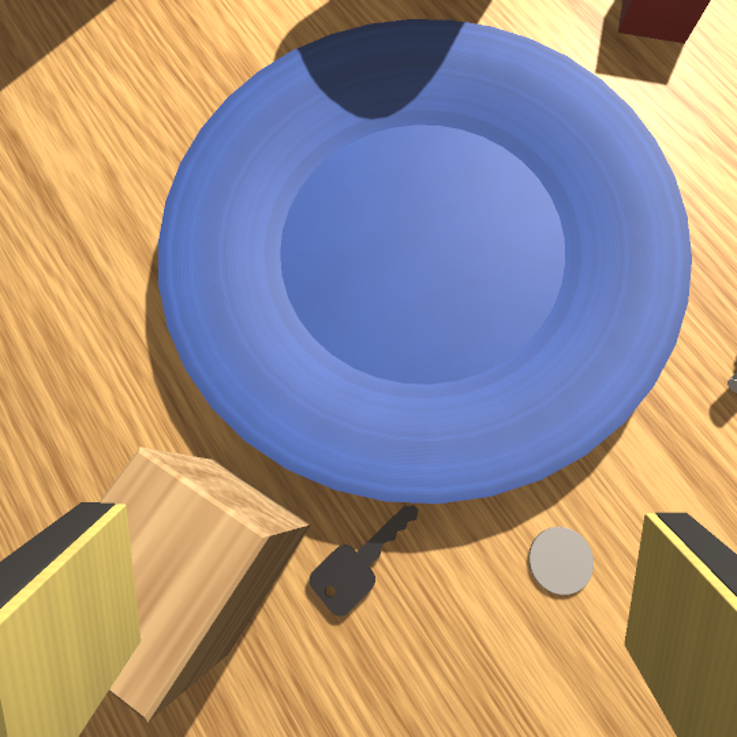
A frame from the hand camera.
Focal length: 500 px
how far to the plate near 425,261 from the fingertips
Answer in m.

0.152 m

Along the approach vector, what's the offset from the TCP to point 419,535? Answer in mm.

98 mm

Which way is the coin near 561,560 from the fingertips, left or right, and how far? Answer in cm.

6.1 cm to the right

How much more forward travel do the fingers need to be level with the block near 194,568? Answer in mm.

48 mm

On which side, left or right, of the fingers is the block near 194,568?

left

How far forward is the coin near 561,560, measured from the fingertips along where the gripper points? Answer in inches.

3.5 in

